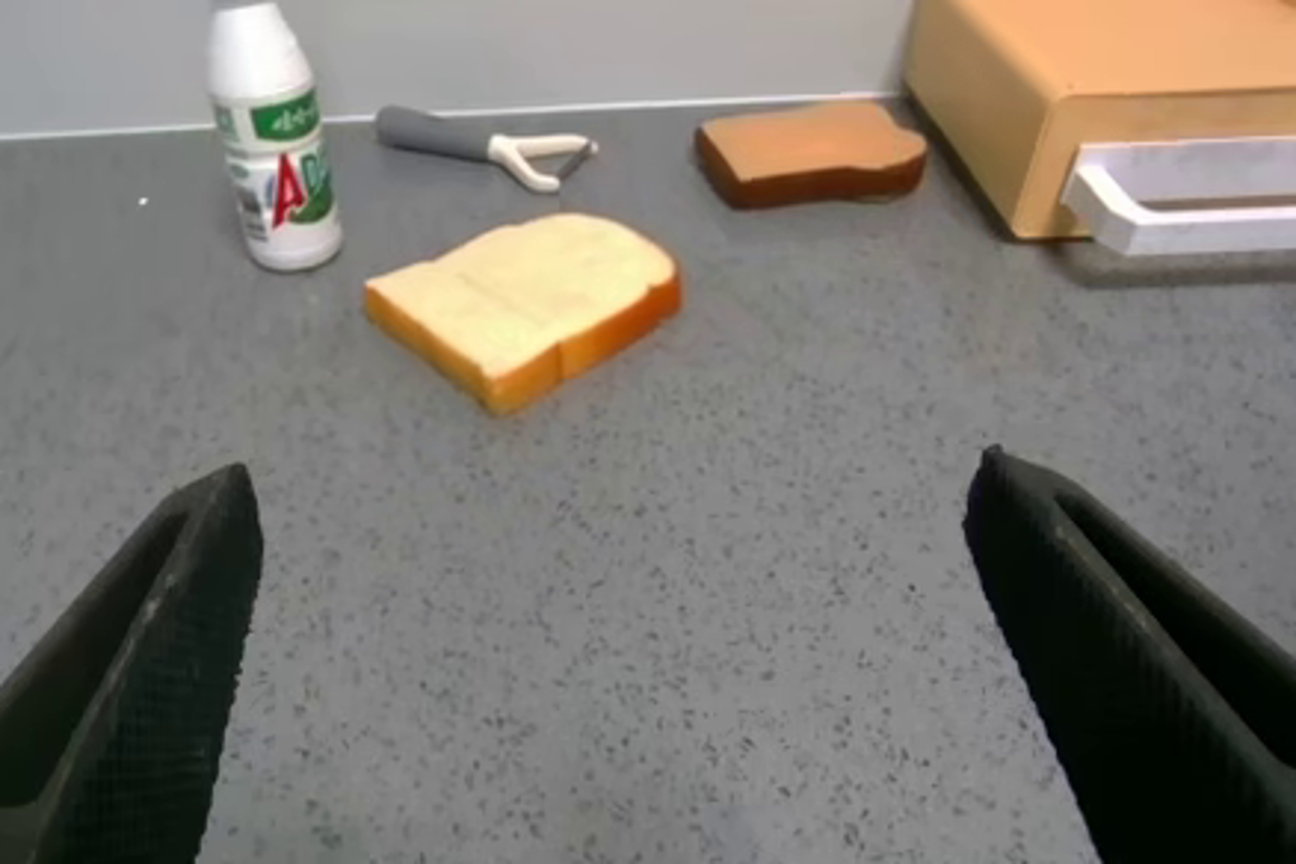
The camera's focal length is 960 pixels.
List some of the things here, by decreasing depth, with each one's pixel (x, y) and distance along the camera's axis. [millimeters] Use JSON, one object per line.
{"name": "brown bread slice", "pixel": [832, 149], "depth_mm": 534}
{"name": "white plastic bottle", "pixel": [261, 87], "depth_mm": 439}
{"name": "white bread slice", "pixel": [516, 312], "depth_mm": 434}

